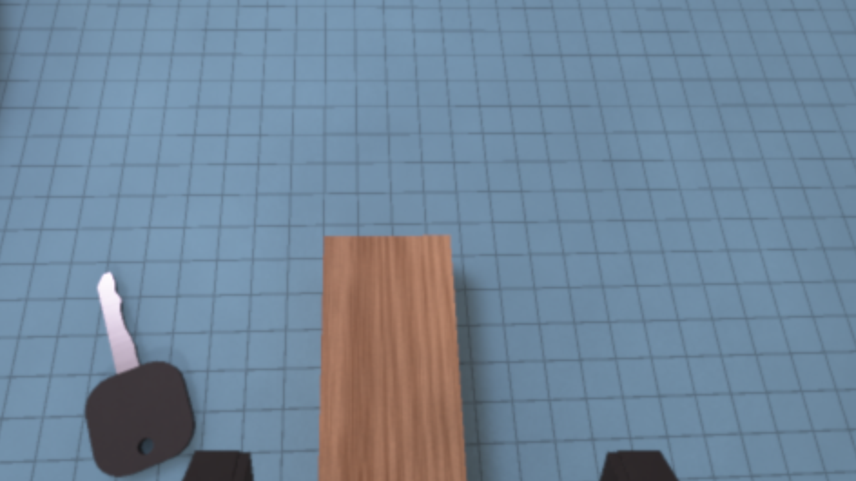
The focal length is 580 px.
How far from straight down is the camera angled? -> 19 deg
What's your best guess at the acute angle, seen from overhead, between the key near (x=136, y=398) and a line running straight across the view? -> 67 deg
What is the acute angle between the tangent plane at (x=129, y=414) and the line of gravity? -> 90 deg
